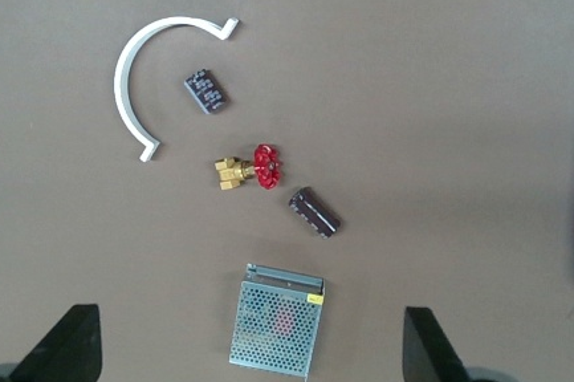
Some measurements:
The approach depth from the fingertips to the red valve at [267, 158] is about 419 mm.
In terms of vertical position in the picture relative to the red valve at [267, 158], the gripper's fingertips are further down.
